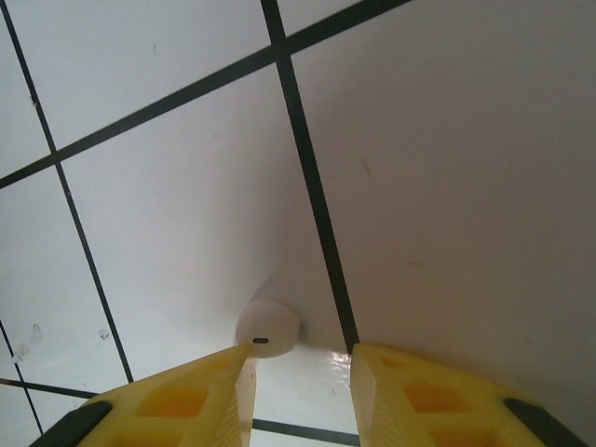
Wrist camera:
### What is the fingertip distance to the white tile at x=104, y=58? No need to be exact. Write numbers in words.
ten centimetres

